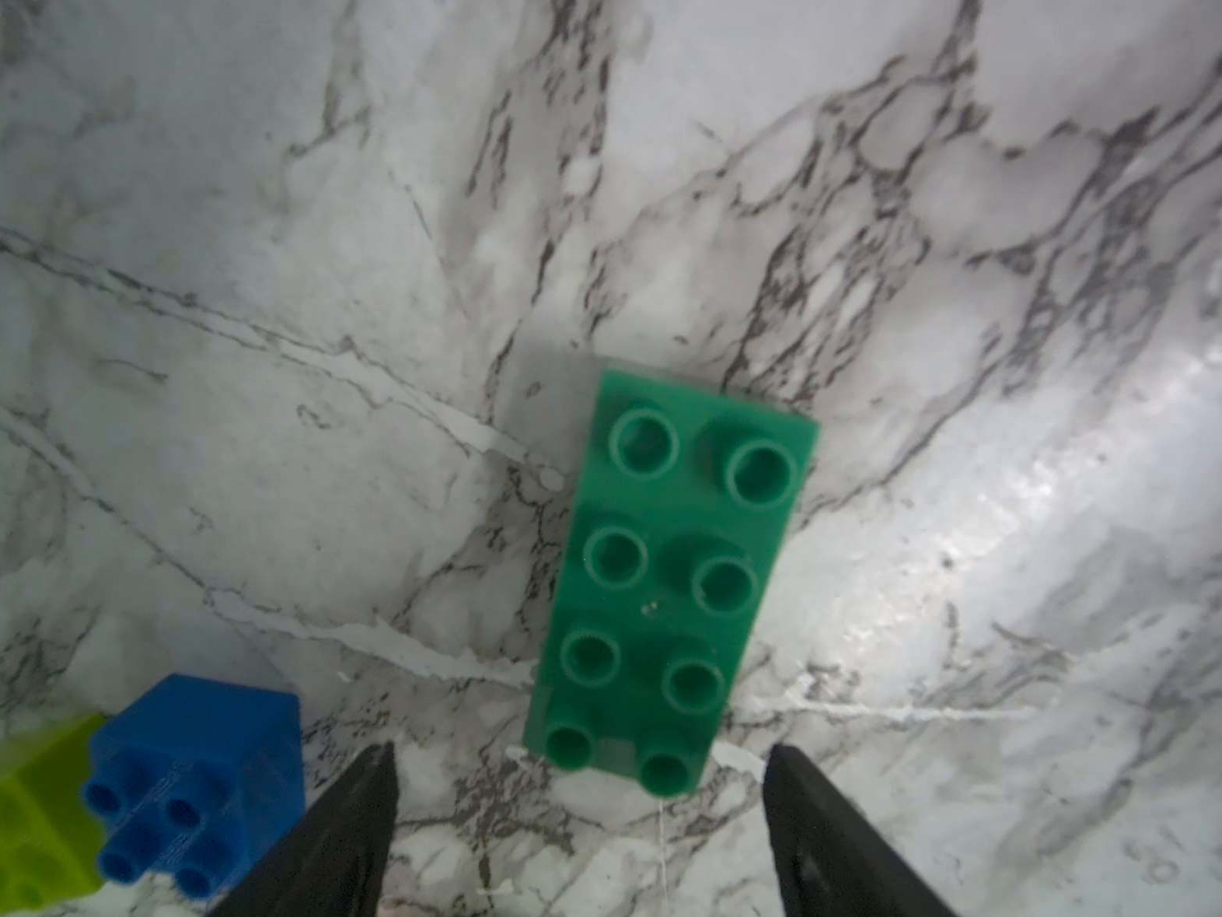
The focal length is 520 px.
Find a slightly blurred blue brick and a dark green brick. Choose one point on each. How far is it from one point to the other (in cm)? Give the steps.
Slightly blurred blue brick: at (195, 783), depth ≈ 9.7 cm
Dark green brick: at (672, 579), depth ≈ 7.7 cm
Difference across the image ≈ 9.3 cm
Depth difference = 9.7 - 7.7 = 2.0 cm
Total distance = √(difference across the image² + depth difference²) = √(9.3² + 2.0²) = 9.5 cm
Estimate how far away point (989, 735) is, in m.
0.10
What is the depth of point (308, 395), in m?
0.09
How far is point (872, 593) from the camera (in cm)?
9.5
